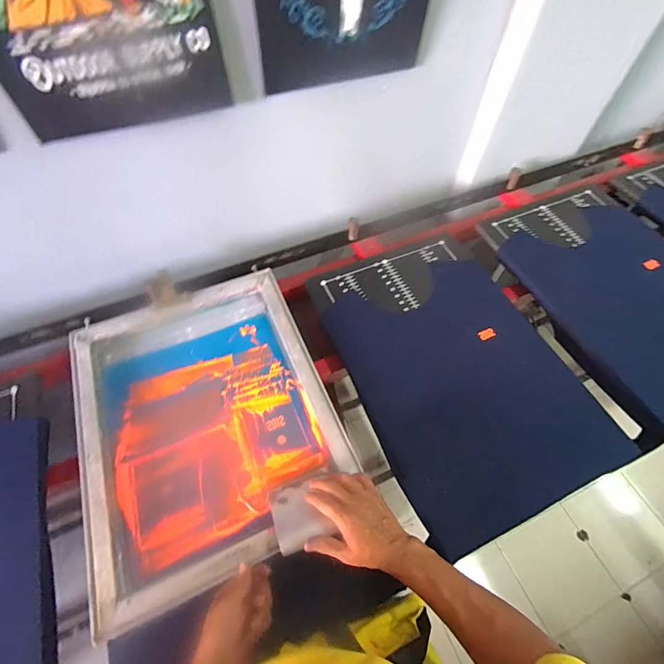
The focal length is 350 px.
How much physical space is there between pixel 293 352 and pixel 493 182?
0.727 metres

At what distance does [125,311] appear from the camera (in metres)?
0.731

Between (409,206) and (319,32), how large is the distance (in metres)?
0.525

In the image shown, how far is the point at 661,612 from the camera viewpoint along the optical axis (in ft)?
3.453

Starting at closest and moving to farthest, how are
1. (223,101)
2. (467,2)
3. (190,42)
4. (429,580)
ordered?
1. (429,580)
2. (190,42)
3. (223,101)
4. (467,2)

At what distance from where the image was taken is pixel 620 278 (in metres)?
0.811

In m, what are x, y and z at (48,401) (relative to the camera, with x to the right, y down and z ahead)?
(-0.532, 0.130, 0.659)

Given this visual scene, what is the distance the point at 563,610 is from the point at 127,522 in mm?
1343

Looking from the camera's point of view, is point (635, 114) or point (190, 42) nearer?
point (190, 42)

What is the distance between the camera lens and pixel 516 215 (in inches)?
35.56

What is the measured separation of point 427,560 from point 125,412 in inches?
21.61

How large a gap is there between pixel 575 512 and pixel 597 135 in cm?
128.0

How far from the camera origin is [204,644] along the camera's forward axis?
1.354ft

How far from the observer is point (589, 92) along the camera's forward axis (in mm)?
831

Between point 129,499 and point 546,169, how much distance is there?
1227 millimetres

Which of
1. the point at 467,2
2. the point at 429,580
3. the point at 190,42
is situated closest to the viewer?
the point at 429,580

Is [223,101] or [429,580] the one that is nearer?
[429,580]

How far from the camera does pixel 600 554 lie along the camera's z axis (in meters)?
1.162

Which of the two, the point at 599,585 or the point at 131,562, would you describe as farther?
the point at 599,585

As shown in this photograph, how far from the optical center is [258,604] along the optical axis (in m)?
0.446

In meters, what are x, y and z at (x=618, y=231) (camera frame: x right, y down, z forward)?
(0.697, -0.245, 0.854)

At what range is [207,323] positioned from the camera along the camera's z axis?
2.394 ft

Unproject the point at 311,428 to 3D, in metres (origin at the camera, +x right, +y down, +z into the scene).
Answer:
(-0.037, 0.172, 0.627)
